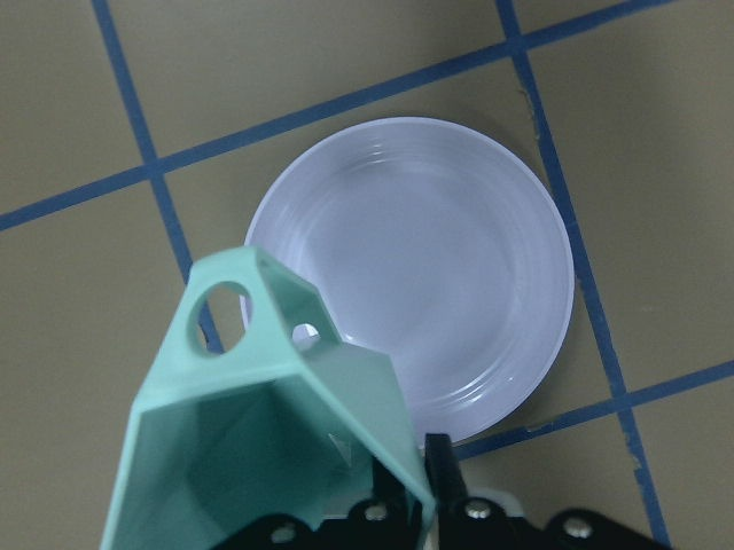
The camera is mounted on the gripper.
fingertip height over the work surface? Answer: I'd estimate 18.8cm.
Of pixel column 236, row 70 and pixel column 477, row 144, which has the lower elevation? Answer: It's pixel column 236, row 70.
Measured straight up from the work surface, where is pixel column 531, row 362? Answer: Its height is 1.7cm.
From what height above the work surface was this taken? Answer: The camera is at 34.2cm.
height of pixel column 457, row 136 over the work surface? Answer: It's 2.1cm up.
